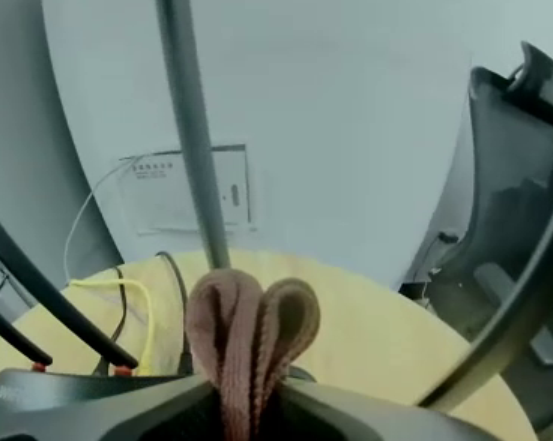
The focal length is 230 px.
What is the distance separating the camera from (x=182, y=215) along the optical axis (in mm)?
507

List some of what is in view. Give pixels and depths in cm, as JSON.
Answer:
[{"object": "folded pinkish-brown cloth", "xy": [248, 329], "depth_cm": 7.8}]

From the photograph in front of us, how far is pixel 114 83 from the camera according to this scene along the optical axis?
0.36 metres

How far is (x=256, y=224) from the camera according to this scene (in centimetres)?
54.5

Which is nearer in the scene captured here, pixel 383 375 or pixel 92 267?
pixel 383 375

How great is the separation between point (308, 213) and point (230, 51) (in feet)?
1.22

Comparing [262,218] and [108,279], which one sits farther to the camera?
[262,218]

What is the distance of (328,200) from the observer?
1.740ft

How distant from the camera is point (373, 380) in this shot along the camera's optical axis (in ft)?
0.48

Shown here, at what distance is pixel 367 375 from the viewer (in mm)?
150

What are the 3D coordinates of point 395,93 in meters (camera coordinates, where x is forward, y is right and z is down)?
(0.420, 0.242, -0.260)

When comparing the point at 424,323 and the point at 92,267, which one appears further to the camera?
the point at 92,267

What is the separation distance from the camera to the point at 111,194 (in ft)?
1.55

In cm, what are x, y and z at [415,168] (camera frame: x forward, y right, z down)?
(50.3, 32.6, -12.9)

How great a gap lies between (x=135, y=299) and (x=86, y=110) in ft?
1.47

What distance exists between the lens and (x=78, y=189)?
1.906ft

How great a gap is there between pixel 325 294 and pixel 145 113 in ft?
1.52

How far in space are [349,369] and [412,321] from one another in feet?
0.29
